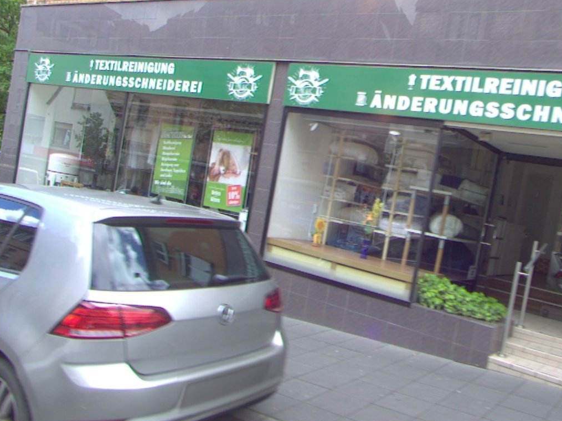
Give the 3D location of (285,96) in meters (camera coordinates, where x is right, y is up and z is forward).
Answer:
(0.09, 1.47, 7.46)

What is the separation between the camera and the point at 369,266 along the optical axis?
6.56 meters

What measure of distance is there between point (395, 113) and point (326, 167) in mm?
2164

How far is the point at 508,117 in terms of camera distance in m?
5.53

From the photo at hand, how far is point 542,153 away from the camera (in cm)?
696

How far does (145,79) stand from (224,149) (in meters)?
1.74

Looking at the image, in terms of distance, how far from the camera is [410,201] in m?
7.75

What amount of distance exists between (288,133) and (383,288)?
2527mm

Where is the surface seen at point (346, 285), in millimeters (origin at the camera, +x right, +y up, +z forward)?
(819, -892, 6674)

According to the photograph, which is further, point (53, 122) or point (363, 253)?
point (53, 122)

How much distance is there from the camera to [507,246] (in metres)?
9.19

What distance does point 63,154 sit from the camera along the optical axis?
12.5 metres

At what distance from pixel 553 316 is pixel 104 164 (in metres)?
9.08

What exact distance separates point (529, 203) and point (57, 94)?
10.7 meters

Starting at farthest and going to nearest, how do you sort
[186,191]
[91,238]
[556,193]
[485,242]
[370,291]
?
[556,193] → [186,191] → [485,242] → [370,291] → [91,238]

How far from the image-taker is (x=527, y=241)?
11591 millimetres

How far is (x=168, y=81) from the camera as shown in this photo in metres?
9.01

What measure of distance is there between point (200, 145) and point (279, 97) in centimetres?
289

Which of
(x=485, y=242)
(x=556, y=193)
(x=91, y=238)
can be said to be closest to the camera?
(x=91, y=238)

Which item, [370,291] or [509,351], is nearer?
[509,351]

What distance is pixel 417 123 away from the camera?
6.24 meters

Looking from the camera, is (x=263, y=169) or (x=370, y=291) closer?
(x=370, y=291)

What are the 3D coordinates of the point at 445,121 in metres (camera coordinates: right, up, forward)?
(1.83, 0.96, 5.94)
